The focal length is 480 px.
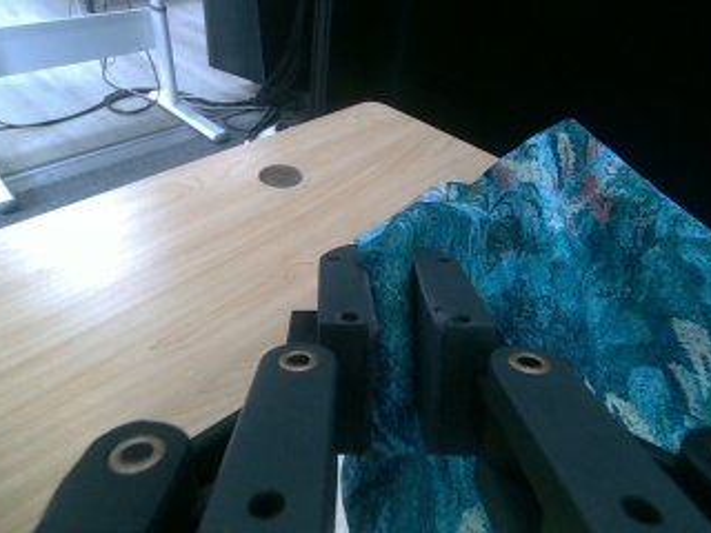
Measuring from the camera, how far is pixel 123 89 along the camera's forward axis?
2.075 m

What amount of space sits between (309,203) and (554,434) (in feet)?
1.521

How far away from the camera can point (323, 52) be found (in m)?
1.514

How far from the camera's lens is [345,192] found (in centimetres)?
52.9

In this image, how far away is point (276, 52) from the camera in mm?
1756

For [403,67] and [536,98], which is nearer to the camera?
[536,98]

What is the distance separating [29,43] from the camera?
153.2cm

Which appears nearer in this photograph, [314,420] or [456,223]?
[314,420]

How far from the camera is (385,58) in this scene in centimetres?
152.7

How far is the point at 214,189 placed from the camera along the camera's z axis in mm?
509

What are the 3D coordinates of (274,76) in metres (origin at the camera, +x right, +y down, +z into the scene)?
(-0.313, -0.731, 1.840)

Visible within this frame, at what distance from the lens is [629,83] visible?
1003 mm

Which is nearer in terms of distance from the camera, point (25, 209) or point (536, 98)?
point (536, 98)

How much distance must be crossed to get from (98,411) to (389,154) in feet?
1.421

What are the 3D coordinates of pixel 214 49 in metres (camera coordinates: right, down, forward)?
(-0.600, -0.921, 2.021)

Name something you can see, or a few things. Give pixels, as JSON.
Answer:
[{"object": "fabric", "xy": [589, 289]}]

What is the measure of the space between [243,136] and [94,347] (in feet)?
5.517

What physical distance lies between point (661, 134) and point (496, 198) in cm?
104.0
